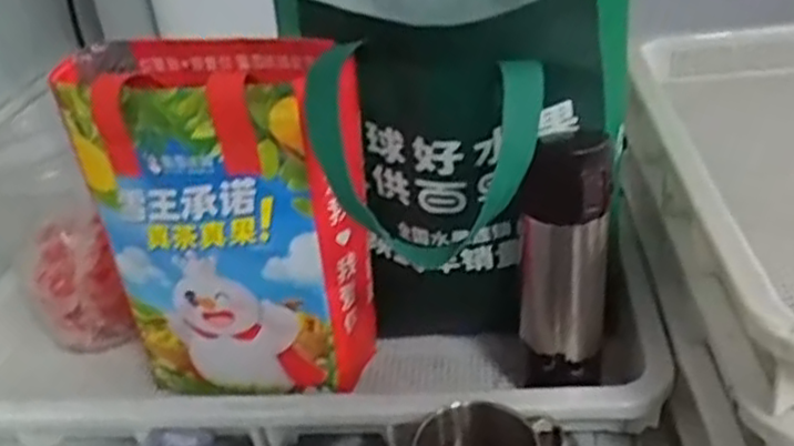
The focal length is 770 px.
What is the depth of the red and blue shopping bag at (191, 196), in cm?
59.8
